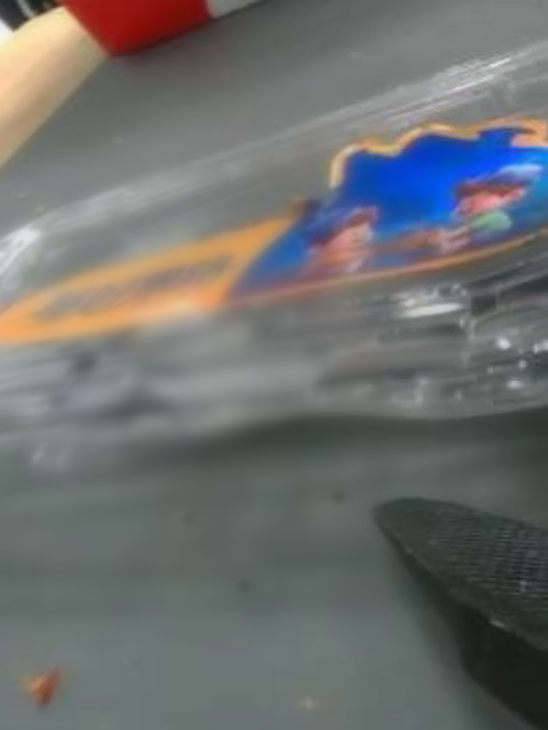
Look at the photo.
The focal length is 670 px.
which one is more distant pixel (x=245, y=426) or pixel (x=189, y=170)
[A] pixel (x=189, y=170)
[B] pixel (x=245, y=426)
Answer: [A]
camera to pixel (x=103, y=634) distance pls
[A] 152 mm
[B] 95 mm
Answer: [A]
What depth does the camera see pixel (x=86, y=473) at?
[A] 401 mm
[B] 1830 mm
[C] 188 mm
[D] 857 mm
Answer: [C]
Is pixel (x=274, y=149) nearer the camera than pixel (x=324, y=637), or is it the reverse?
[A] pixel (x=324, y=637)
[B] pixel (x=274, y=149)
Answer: [A]
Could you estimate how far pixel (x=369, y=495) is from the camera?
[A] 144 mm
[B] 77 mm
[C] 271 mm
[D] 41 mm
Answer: [A]
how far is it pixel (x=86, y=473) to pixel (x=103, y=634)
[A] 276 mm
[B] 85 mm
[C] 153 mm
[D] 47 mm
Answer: [D]
